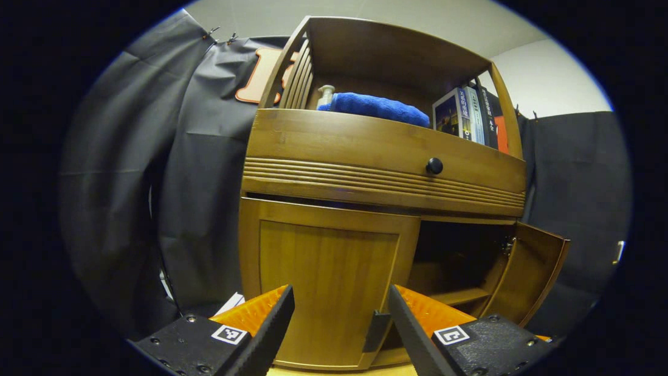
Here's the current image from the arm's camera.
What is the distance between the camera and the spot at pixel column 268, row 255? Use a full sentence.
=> From the lens, the spot at pixel column 268, row 255 is about 25.8 cm away.
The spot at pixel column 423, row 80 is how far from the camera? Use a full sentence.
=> The depth at the spot at pixel column 423, row 80 is 57.1 cm.
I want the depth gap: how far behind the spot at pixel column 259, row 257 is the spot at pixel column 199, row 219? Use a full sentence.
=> The spot at pixel column 199, row 219 is more remote from the camera than the spot at pixel column 259, row 257 by 25.4 cm.
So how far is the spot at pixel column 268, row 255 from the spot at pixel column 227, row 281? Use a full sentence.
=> Going straight from the spot at pixel column 268, row 255 to the spot at pixel column 227, row 281 covers 53.9 cm.
